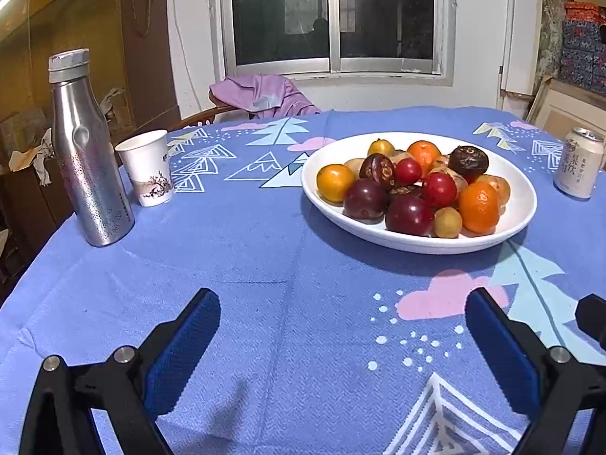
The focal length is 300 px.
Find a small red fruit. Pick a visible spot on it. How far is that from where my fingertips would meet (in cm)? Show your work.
Where the fingertips would meet: at (341, 286), depth ≈ 13.1 cm
Small red fruit: at (440, 189), depth ≈ 25.2 cm
Forward = object depth − fingertip depth = 25.2 − 13.1 = 12.1 cm
Right of the fingertips ≈ 8.6 cm
Down from the fingertips ≈ -5.1 cm
Distance = √(forward² + right² + down²) = √(12.1² + 8.6² + (-5.1)²) = 15.7 cm
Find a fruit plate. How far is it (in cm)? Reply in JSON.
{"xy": [521, 206], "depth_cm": 27.4}
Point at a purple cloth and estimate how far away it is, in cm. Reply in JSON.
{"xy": [269, 96], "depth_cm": 106.7}
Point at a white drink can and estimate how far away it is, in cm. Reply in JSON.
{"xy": [578, 167], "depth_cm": 30.9}
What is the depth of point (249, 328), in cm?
19.1
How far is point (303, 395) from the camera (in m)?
0.150
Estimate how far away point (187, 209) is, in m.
0.328
